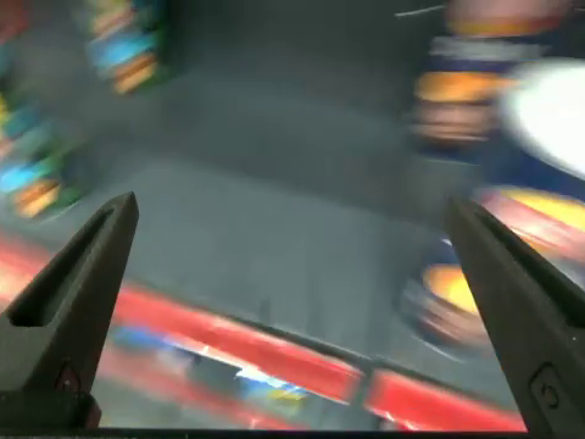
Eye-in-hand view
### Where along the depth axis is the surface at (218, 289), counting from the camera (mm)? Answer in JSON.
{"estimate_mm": 337}

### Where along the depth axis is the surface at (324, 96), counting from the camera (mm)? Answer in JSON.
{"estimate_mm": 472}

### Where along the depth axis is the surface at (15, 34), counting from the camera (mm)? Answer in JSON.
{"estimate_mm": 508}

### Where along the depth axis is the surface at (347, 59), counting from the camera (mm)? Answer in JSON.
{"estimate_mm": 430}

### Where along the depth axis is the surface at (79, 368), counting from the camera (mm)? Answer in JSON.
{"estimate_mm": 82}

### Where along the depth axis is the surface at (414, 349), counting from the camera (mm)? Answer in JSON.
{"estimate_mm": 309}

